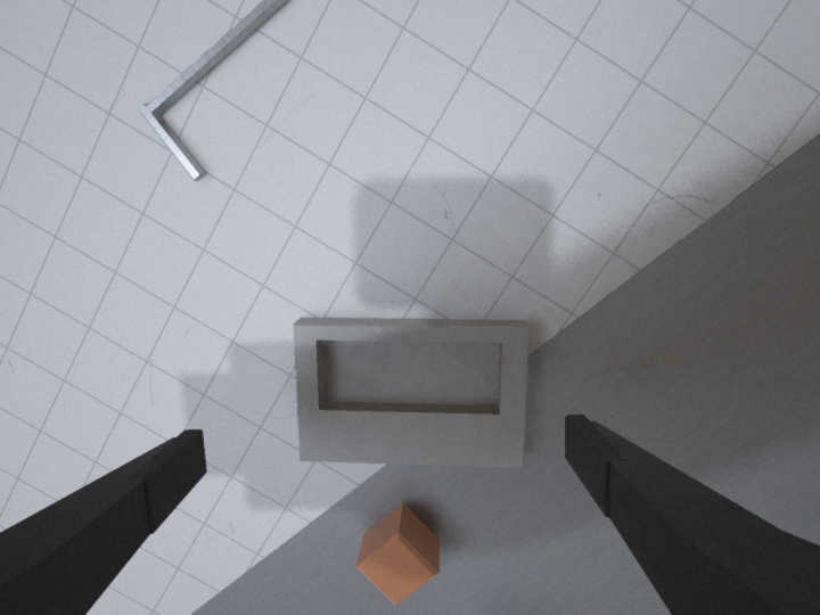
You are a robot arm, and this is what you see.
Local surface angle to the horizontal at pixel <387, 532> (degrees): 90
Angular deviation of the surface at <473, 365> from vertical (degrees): 90
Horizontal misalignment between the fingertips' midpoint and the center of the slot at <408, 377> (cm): 1
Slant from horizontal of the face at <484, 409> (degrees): 85
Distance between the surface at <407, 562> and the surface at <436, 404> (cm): 5
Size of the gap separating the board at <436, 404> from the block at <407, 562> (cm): 2
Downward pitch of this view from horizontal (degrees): 78
